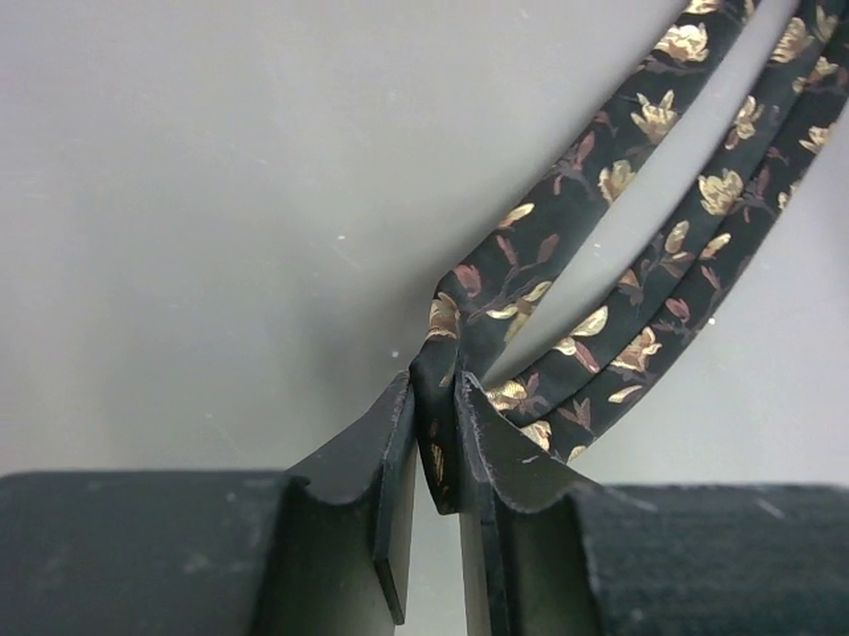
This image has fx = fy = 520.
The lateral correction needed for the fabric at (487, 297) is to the right.
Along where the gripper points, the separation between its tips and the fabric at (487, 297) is 4cm.
